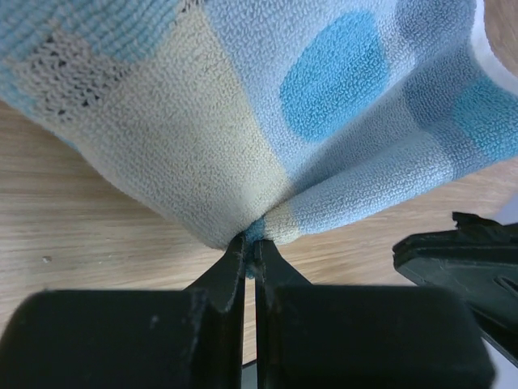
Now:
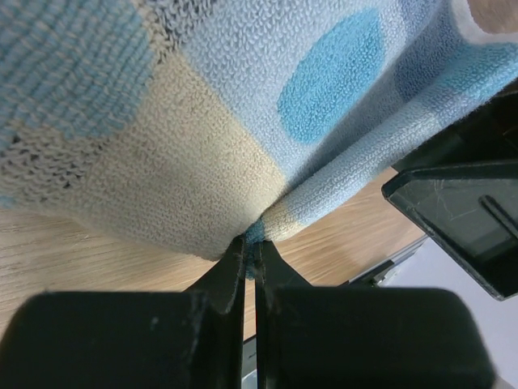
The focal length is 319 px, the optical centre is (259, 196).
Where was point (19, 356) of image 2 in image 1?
on the gripper
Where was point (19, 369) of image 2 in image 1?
on the gripper
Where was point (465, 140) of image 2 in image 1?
moved
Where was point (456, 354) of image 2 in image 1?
on the gripper
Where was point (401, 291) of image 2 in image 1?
on the gripper
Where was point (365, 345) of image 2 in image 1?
on the gripper
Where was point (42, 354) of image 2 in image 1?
on the gripper
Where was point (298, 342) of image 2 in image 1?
on the gripper
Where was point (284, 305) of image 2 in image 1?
on the gripper
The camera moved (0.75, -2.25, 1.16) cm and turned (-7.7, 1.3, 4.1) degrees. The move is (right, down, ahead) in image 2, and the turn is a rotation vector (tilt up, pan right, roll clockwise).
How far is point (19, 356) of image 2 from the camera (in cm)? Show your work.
Match in image 1: it moves with the camera, so can't triangulate
Depth by eye ≈ 2.9 cm
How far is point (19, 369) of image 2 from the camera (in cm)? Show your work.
Match in image 1: it moves with the camera, so can't triangulate
Depth by eye ≈ 2.9 cm
